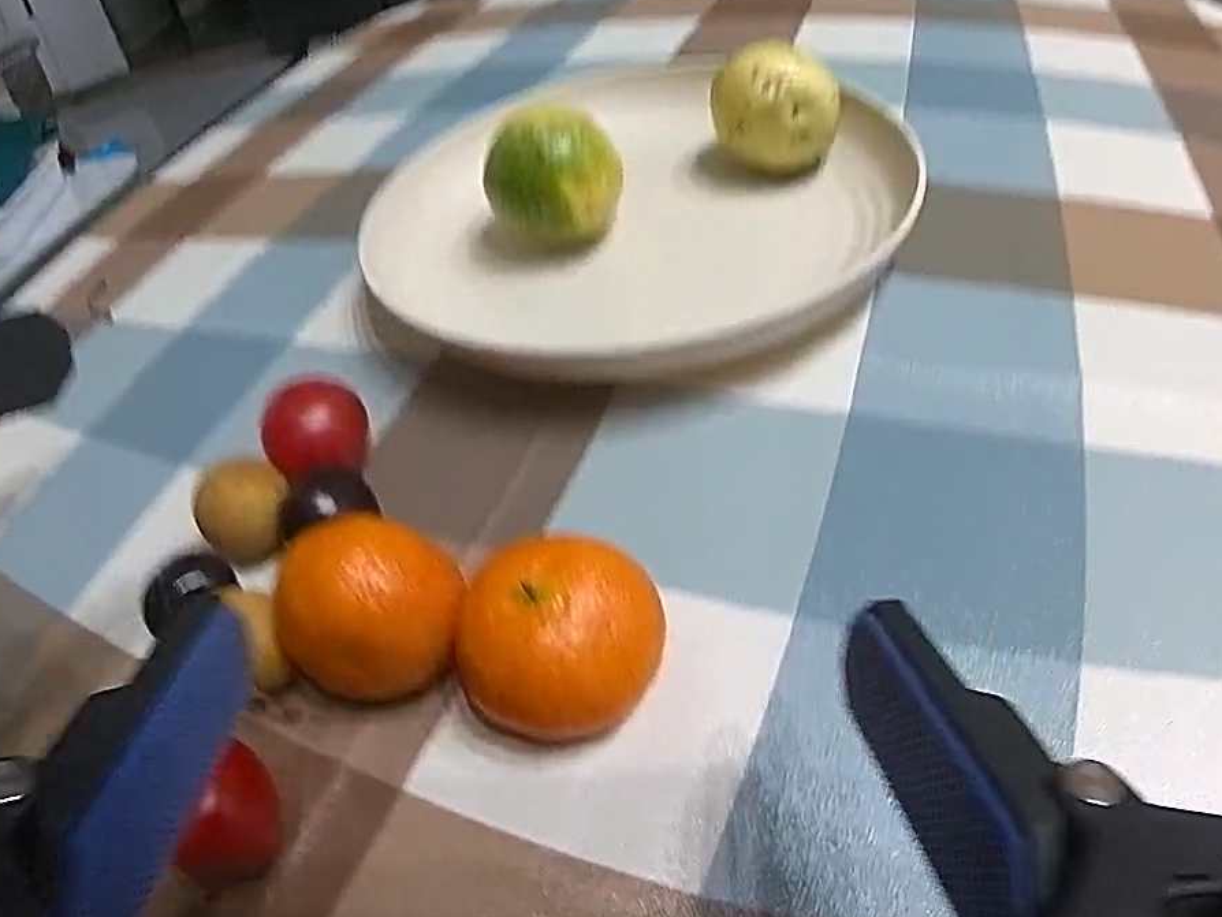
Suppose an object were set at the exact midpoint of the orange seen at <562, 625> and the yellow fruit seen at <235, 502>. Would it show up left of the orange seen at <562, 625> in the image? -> yes
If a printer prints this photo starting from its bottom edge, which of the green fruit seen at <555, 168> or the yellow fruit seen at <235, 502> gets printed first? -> the yellow fruit
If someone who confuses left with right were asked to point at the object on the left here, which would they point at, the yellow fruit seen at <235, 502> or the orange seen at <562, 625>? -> the orange
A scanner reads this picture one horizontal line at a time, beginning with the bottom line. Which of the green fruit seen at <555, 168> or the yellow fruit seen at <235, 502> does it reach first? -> the yellow fruit
